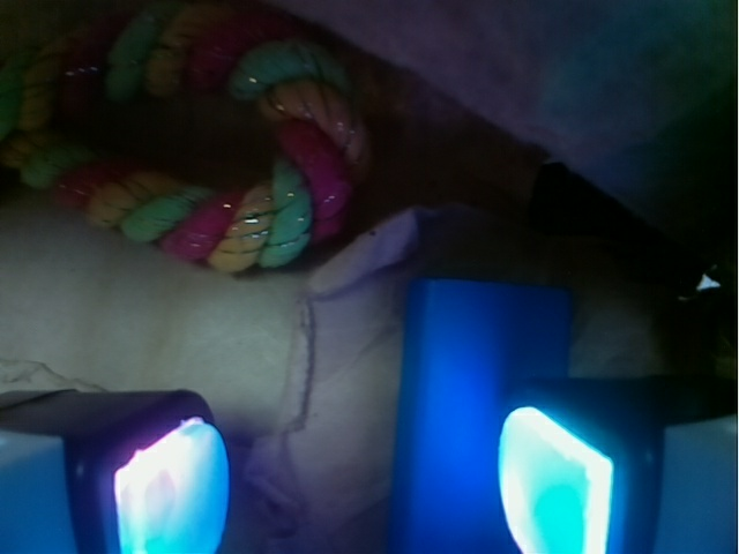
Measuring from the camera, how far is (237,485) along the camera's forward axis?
0.278ft

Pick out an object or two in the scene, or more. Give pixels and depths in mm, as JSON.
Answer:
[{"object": "blue block", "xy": [475, 381], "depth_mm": 78}]

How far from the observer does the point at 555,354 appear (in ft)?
0.263

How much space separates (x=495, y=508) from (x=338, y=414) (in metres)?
0.038

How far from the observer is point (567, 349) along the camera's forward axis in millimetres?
81

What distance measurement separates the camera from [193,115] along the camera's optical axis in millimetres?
96

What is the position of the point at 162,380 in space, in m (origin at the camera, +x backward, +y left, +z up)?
(-0.088, 0.045, -0.023)

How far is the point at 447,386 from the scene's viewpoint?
7.8cm

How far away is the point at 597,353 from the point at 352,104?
3.28 inches

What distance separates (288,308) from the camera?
3.60 inches

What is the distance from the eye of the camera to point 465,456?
0.076 meters

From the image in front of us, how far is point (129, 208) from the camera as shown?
3.28 inches

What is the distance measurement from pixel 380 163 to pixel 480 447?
70 millimetres

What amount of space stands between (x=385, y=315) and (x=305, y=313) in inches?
0.75

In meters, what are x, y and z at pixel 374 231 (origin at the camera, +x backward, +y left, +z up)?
(-0.090, -0.005, 0.012)
